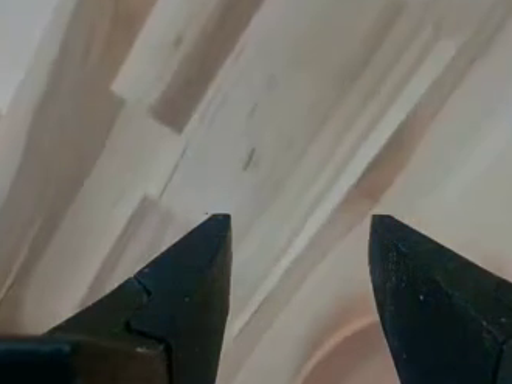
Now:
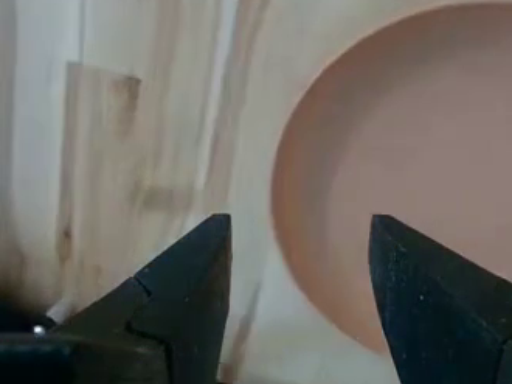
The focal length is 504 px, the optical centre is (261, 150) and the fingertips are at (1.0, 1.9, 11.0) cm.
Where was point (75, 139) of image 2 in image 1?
[121, 258]
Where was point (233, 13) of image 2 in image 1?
[322, 219]
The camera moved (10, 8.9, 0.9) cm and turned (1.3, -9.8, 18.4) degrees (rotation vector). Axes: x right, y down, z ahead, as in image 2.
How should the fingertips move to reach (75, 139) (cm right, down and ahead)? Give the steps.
Same point in image 1: (121, 258)
Lens distortion: small
Without the rotation = (121, 258) rotated by (-1.3, 9.8, -18.4) degrees = (250, 291)
Disparity in x = 250 − 75 = 175 px
Pixels from centre = 250 − 261 = -11 px
Depth = (focal length × move right − pixels from centre × move ahead) / disparity = (504 × 10 − (-11) × 0.9) / 175 = (5040 − (-9.9)) / 175 = 5049.9 / 175 = 28.9 cm
Right of the camera = (x − centre x) × depth / focal length = (75 − 261) × 28.9 / 504 = -10.7 cm
Down from the camera = (y − centre y) × depth / focal length = (139 − 150) × 28.9 / 504 = -0.6 cm
Offset = (right, down, depth) − fingertips = (-10.7, -0.6, 28.9) − (1.0, 1.9, 11.0) = (-11.7, -2.5, 17.9) cm
Would the fingertips close on that exact spot? no
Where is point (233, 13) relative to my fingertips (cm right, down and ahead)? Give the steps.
Same point in image 1: (322, 219)
Lens distortion: small
Without the rotation = (322, 219) rotated by (-1.3, 9.8, -18.4) degrees = (433, 196)
Disparity in x = 433 − 233 = 200 px
Pixels from centre = 433 − 261 = 172 px
Depth = (focal length × move right − pixels from centre × move ahead) / disparity = (504 × 10 − 172 × 0.9) / 200 = (5040 − 154.8) / 200 = 4885.2 / 200 = 24.4 cm
Right of the camera = (x − centre x) × depth / focal length = (233 − 261) × 24.4 / 504 = -1.4 cm
Down from the camera = (y − centre y) × depth / focal length = (13 − 150) × 24.4 / 504 = -6.6 cm
Offset = (right, down, depth) − fingertips = (-1.4, -6.6, 24.4) − (1.0, 1.9, 11.0) = (-2.4, -8.5, 13.4) cm
Would the fingertips close on that exact spot? no
